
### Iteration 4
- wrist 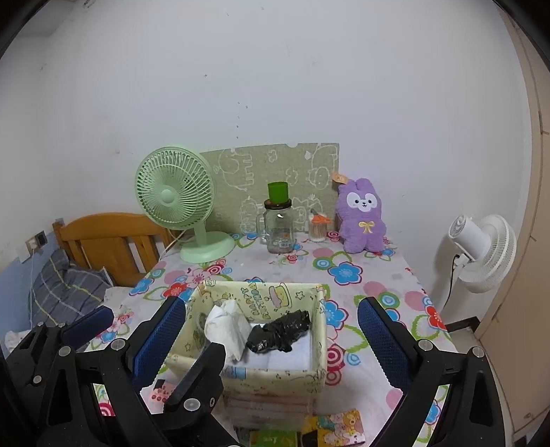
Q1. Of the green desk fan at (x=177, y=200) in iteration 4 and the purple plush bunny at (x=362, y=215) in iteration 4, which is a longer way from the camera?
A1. the purple plush bunny

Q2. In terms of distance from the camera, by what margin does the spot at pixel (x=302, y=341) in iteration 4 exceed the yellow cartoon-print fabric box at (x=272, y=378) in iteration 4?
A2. approx. 12.8 centimeters


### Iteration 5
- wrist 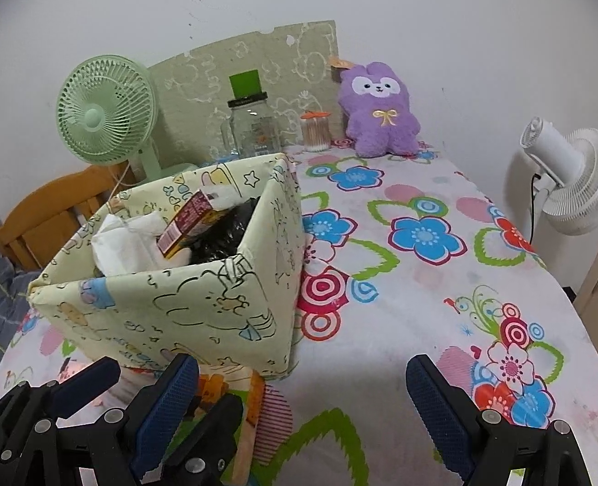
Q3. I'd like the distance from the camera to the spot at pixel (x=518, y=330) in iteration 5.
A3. approx. 15.6 centimeters

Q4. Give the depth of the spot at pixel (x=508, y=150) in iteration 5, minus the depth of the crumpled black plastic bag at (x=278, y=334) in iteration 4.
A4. 27.8 centimeters


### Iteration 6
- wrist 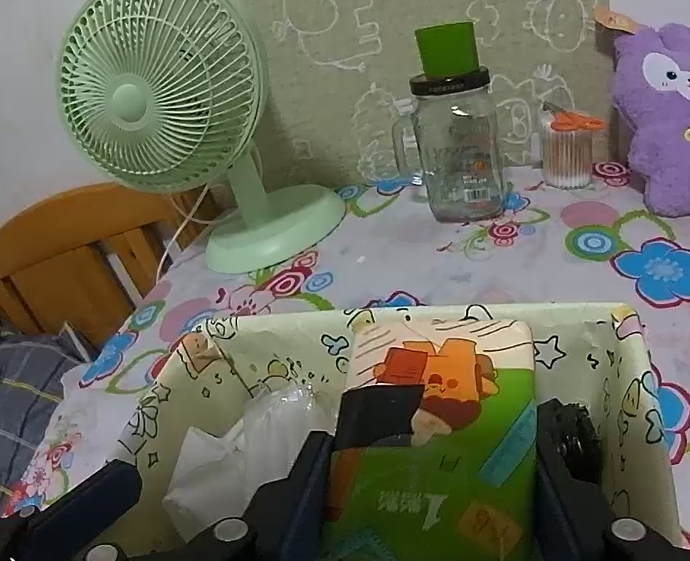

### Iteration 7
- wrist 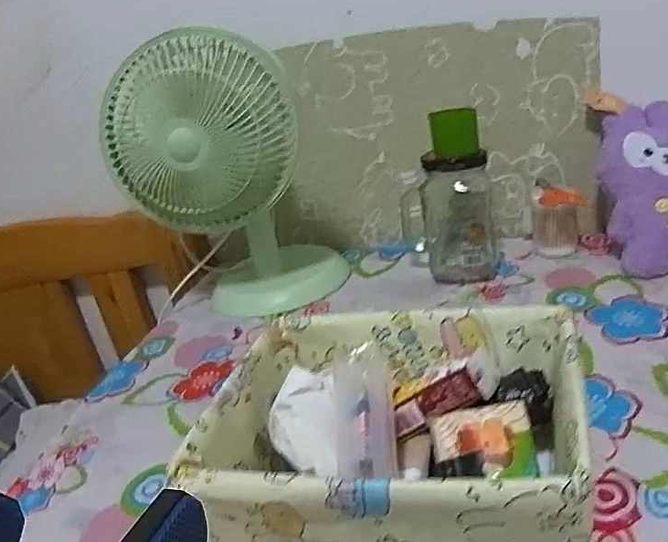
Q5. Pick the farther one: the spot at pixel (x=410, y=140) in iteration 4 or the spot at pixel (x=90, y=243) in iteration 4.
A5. the spot at pixel (x=90, y=243) in iteration 4

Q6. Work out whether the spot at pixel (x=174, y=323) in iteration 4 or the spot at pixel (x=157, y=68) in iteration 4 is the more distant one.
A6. the spot at pixel (x=157, y=68) in iteration 4

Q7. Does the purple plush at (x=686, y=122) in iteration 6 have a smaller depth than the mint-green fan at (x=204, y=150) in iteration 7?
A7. yep

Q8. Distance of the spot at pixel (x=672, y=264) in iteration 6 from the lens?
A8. approx. 28.0 centimeters

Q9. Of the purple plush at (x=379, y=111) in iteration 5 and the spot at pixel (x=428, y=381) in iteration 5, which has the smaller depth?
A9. the spot at pixel (x=428, y=381) in iteration 5

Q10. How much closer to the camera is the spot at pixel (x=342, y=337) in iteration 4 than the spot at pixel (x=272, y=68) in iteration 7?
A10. 19.2 centimeters

